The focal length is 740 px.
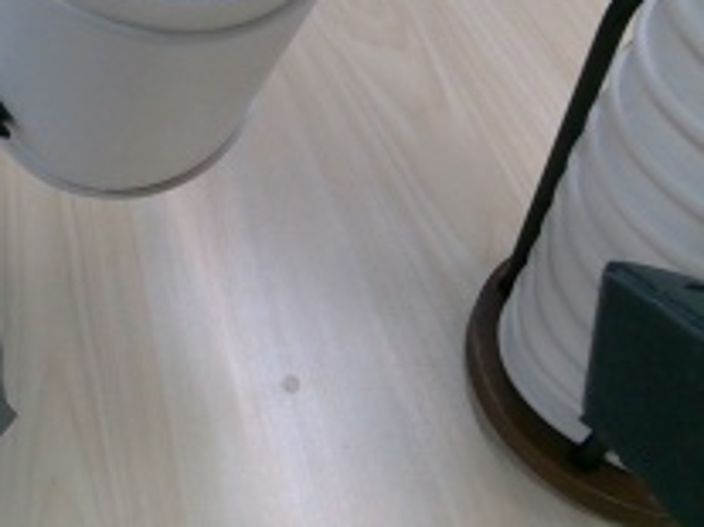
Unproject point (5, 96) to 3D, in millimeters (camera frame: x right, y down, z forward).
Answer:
(-76, -37, 151)

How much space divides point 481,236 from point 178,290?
0.396ft

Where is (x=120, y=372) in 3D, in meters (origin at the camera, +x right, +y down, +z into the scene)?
(-0.079, 0.037, 0.244)

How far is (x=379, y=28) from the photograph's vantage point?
1.272 feet

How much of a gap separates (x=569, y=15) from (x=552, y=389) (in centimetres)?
25.0

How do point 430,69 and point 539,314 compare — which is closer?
point 539,314

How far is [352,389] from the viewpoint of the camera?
0.830 ft

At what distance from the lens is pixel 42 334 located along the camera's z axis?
0.813 feet

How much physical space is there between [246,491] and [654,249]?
132 millimetres

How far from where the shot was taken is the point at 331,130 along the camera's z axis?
0.334 metres

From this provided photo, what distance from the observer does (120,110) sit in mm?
140

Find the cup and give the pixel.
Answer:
[144,8]

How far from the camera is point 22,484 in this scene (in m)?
0.215

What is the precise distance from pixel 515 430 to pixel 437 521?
0.122 ft

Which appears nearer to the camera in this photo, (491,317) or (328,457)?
(328,457)

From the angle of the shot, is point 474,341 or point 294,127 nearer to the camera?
point 474,341

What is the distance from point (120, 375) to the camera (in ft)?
0.796

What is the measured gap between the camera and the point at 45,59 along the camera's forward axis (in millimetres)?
129
